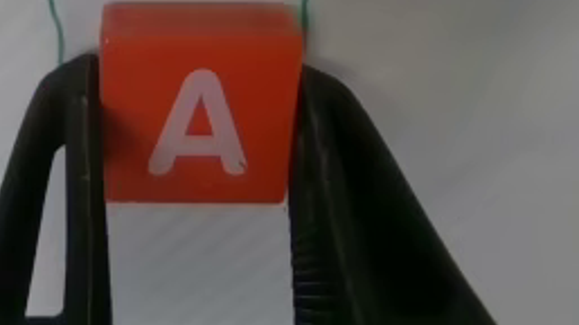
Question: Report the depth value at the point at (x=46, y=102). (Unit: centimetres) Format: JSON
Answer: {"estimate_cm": 10.6}

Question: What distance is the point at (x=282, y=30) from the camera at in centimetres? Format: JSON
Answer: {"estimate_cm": 11.0}

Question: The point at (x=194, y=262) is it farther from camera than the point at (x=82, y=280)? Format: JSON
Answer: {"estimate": true}

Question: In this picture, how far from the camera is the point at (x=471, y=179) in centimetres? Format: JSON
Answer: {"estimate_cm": 14.7}

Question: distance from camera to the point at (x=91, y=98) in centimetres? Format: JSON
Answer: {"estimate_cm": 10.5}

